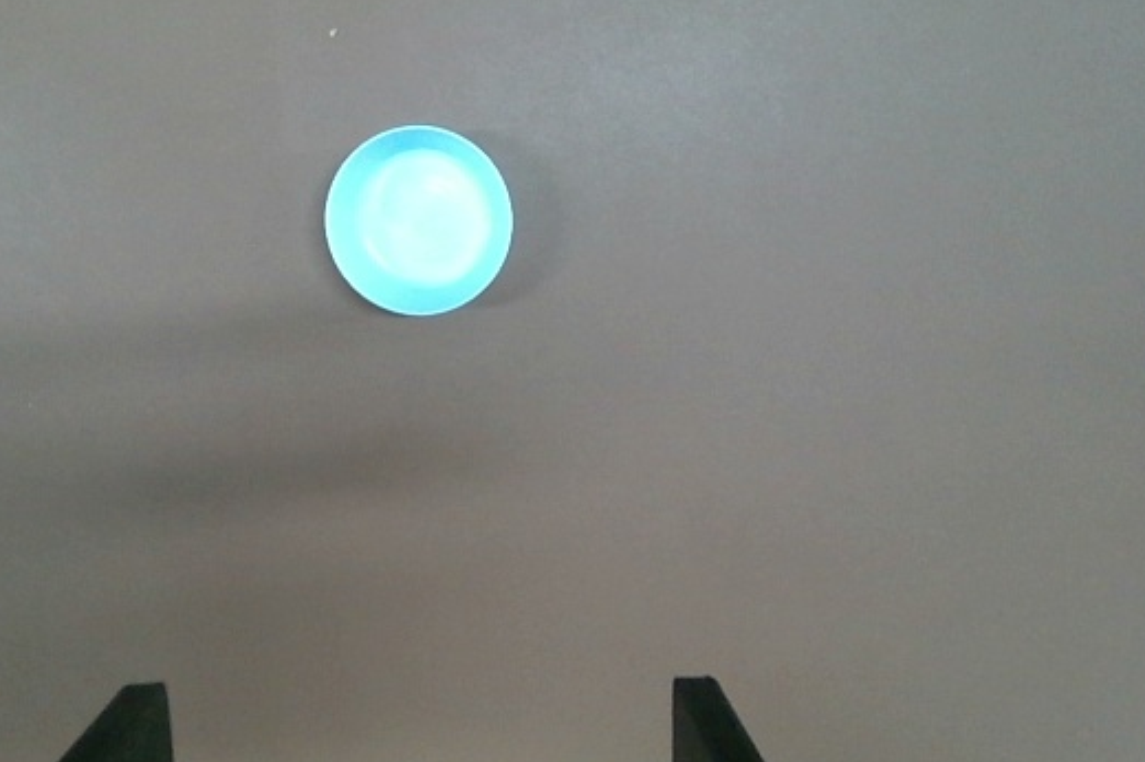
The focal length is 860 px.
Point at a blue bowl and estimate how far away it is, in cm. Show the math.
Pixel: (417, 201)
Opposite edges: (419, 126), (419, 313)
Apparent size = 313 − 126 = 187 px
Physical size ≈ 12.2 cm
Distance = focal length × physical size / apparent size = 860 × 12.2 / 187 = 56.1 cm
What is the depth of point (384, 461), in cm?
62.9
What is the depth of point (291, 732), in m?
0.683
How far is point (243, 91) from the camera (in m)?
0.572
